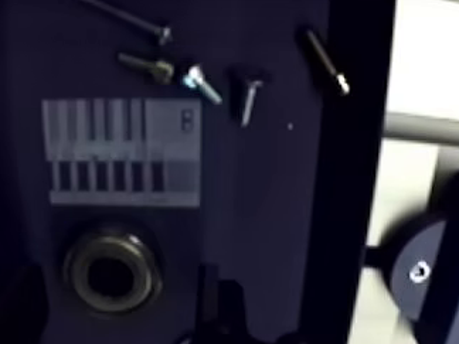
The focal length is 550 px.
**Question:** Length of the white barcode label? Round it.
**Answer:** 5 centimeters

